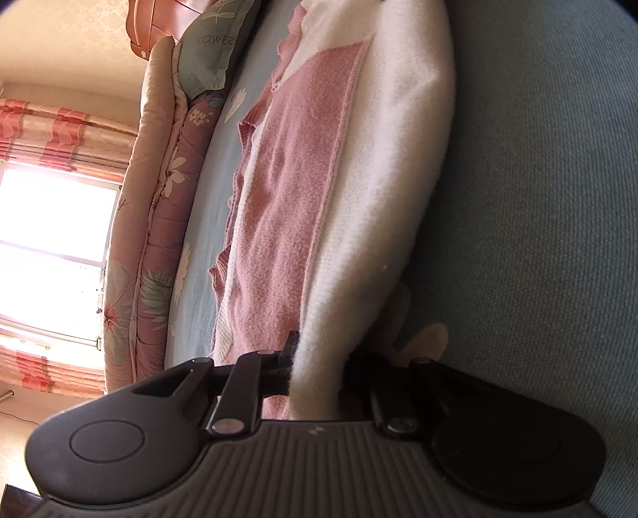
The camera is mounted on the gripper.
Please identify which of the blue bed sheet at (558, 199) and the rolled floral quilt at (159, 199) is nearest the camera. blue bed sheet
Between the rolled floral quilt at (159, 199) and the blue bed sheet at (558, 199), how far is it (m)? 0.861
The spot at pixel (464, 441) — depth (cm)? 5.0
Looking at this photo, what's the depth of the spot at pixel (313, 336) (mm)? 101
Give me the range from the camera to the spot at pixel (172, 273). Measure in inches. 29.4
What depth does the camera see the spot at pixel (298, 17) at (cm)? 24.4
